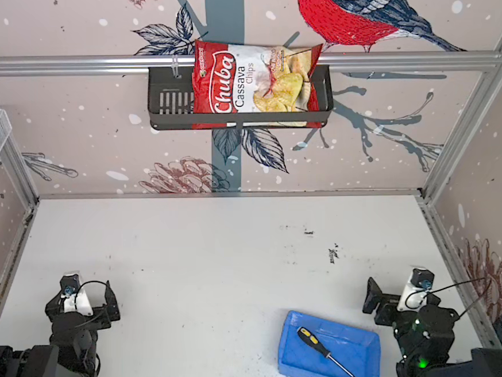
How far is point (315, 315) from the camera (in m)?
0.961
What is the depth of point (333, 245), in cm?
110.7
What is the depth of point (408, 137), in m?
1.136
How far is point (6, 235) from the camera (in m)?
1.178
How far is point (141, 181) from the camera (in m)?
1.247
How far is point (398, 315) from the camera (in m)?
0.817
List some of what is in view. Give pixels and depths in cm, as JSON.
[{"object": "black yellow screwdriver", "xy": [310, 337], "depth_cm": 91.9}, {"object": "blue plastic bin", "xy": [359, 350], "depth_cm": 92.0}]
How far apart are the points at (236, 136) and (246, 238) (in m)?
0.281
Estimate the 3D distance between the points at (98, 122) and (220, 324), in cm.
60.4
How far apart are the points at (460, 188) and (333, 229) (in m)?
0.383
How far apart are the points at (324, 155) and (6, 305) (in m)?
0.925
